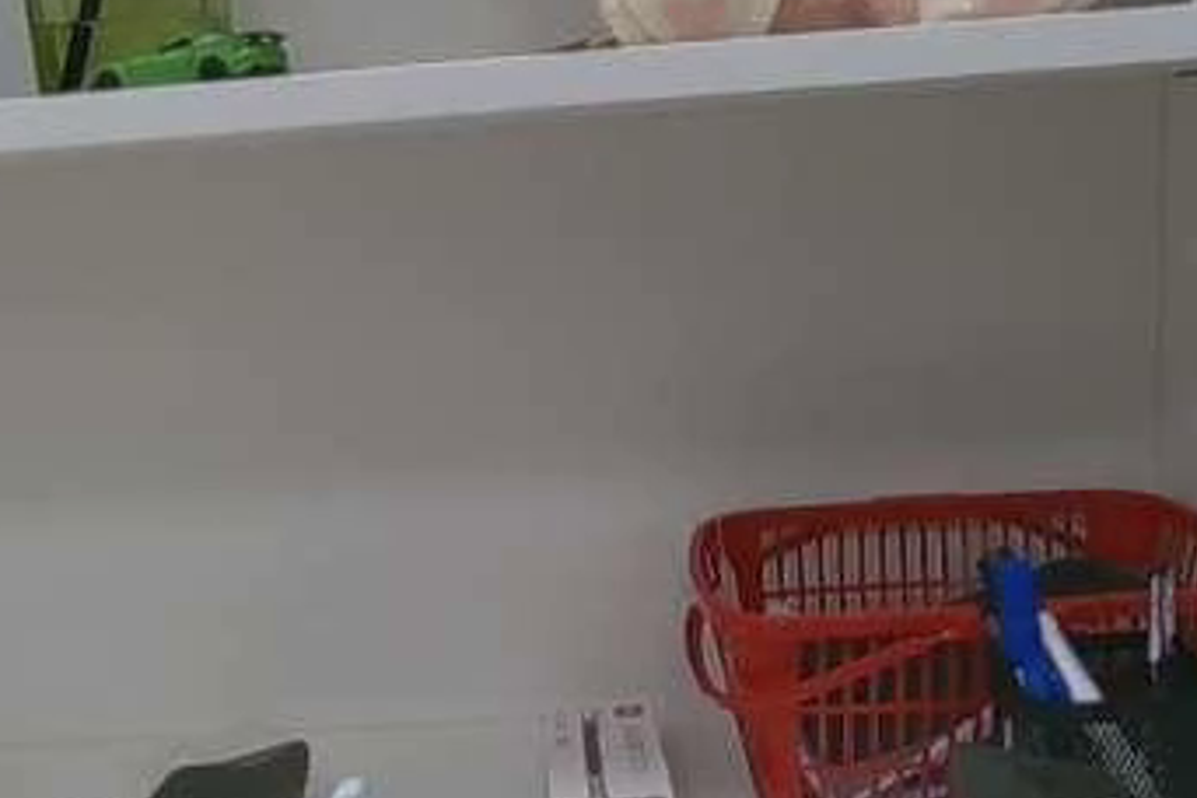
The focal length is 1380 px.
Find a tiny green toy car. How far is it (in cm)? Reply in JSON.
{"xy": [190, 61], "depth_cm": 53.0}
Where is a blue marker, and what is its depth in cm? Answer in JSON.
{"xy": [1020, 631], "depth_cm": 53.1}
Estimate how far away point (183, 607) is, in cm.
77.3
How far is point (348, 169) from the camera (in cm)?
71.5
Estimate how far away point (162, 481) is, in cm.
75.7
